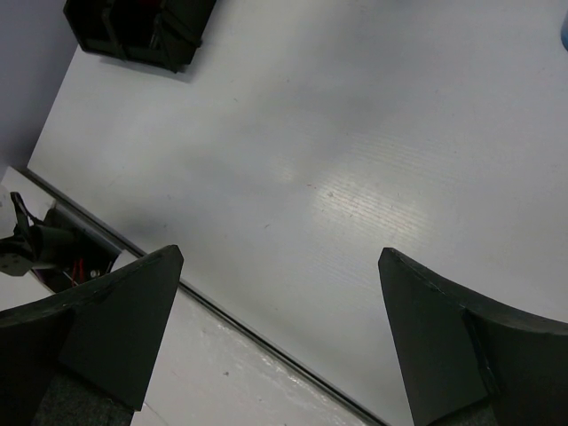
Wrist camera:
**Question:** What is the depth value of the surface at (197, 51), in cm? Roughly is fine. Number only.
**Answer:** 50

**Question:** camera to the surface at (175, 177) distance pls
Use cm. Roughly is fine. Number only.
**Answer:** 48

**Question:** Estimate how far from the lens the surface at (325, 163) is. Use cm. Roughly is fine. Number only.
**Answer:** 38

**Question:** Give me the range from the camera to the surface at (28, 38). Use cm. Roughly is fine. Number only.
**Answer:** 63

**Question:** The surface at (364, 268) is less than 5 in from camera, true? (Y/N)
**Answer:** N.

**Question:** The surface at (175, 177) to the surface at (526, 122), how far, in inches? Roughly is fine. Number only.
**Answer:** 16

